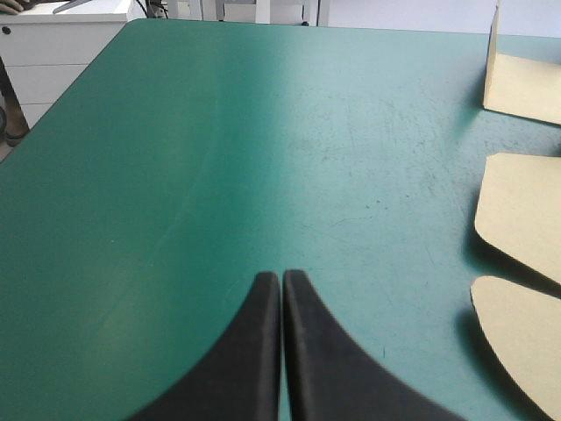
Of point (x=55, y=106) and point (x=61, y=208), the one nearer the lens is point (x=61, y=208).
